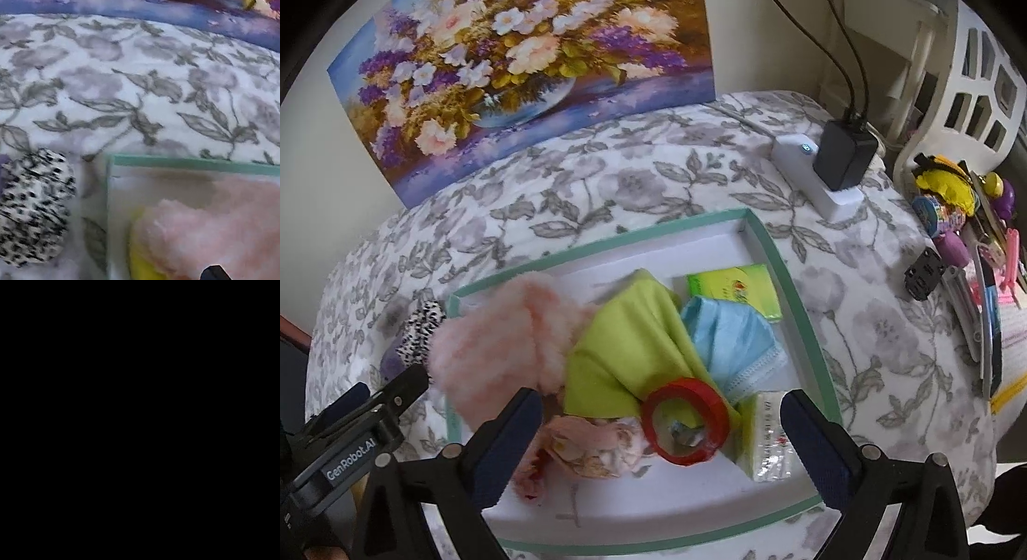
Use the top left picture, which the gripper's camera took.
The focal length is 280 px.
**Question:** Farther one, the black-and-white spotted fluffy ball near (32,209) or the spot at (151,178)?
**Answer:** spot at (151,178)

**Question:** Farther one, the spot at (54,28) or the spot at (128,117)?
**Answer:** spot at (54,28)

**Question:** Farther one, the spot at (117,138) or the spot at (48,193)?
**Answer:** spot at (117,138)

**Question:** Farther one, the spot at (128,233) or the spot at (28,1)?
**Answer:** spot at (28,1)

